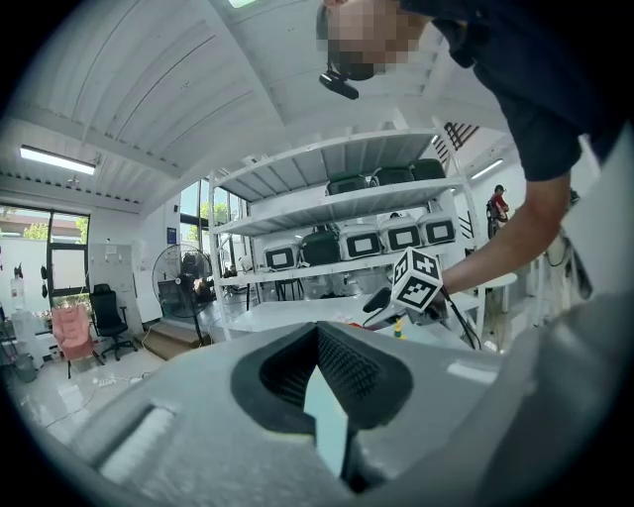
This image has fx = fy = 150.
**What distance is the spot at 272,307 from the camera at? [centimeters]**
143.7 centimeters.

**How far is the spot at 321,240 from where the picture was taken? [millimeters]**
1087 millimeters.

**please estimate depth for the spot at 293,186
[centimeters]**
151.0 centimeters.

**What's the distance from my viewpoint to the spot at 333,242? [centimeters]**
108.0 centimeters.

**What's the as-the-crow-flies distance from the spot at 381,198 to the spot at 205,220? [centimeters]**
595.7 centimeters.

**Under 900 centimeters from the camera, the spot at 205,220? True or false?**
True.

